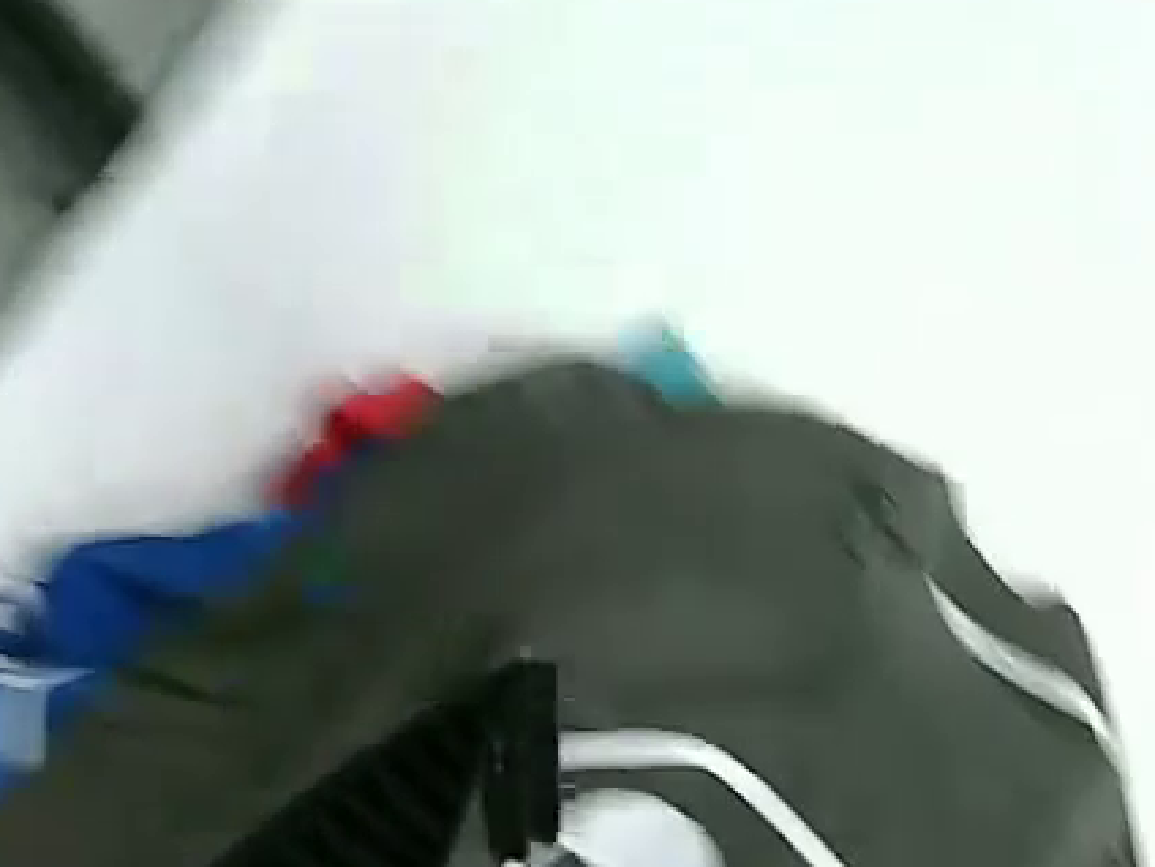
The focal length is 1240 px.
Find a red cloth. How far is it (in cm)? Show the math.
Pixel: (374, 415)
Opposite edges: (272, 486), (423, 383)
Size in pixels = √((423 - 272)² + (486 - 383)²) = 183 px
Actual size ≈ 5.3 cm
Depth = focal length × actual size / size in pixels = 1240 × 5.3 / 183 = 35.9 cm
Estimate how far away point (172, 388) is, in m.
0.37
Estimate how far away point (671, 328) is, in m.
0.36
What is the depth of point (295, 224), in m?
0.38
